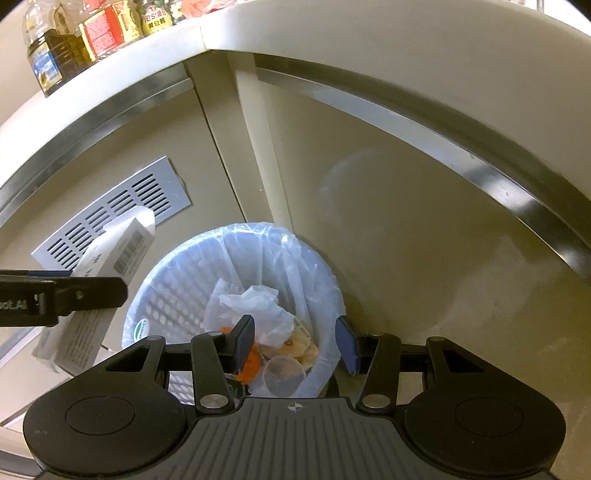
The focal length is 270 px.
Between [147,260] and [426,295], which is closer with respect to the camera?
[426,295]

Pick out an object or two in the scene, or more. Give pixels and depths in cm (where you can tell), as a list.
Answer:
- clear cup [284,376]
- round blue basket bin [177,280]: 33.6 cm
- orange scrap [250,365]
- box [114,258]: 15.9 cm

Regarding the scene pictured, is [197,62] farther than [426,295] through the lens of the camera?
Yes

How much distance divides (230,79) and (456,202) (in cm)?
27.7

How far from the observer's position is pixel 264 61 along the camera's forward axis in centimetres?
18.9

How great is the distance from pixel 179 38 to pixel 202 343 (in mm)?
266

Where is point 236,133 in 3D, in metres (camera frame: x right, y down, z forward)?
(-0.072, -0.152, 0.317)

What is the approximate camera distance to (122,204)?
0.287 metres

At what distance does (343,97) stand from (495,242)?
112mm

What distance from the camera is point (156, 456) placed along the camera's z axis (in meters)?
0.036

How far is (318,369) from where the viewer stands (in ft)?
0.755

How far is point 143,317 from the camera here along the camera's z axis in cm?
29.1

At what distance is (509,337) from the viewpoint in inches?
4.21

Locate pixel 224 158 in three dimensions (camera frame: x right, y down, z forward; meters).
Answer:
(-0.090, -0.124, 0.332)

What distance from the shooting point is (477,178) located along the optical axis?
0.091 metres

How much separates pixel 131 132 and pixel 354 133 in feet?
0.782

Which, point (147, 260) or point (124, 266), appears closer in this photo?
point (124, 266)

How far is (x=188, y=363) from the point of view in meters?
0.084
